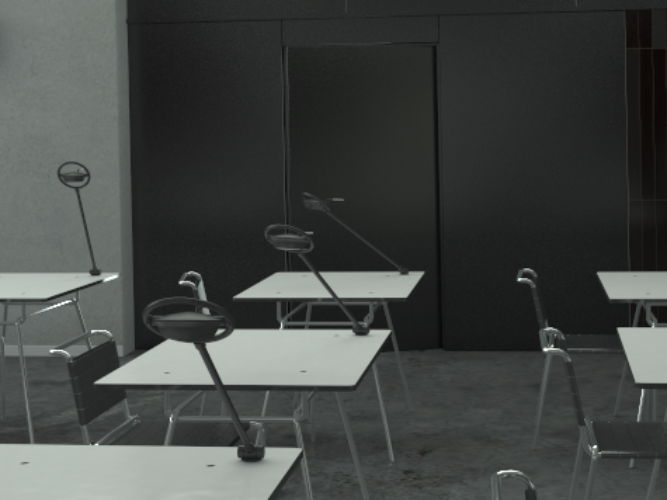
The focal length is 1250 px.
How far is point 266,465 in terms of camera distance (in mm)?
2508

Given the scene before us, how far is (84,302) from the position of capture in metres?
7.49

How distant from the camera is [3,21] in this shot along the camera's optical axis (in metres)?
7.39

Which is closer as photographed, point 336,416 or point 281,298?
point 281,298

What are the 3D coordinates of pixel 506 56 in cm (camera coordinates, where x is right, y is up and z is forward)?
(101, 112, 717)

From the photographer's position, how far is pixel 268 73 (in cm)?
739

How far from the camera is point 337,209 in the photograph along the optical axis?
7262mm

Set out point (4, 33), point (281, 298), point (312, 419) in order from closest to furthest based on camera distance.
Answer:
point (281, 298)
point (312, 419)
point (4, 33)

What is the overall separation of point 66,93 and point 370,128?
1804mm

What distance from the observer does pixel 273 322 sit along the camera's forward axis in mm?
7549

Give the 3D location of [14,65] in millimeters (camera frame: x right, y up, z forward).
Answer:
(-1891, 1098, 7403)

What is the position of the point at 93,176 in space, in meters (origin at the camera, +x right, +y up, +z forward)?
(-1.41, 0.44, 7.39)

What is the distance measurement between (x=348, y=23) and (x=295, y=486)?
11.2ft

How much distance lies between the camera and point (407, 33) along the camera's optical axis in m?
7.25

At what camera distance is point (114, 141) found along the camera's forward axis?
7349 millimetres

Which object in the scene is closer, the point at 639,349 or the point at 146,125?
the point at 639,349

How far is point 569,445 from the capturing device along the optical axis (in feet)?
17.0

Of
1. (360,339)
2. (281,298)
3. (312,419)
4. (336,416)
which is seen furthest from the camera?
(336,416)

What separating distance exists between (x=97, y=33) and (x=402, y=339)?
2.55 meters

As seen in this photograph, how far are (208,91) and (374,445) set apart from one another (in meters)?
2.96

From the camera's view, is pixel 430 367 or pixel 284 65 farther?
pixel 284 65

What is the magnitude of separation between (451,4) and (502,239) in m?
1.40

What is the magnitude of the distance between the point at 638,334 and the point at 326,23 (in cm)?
389
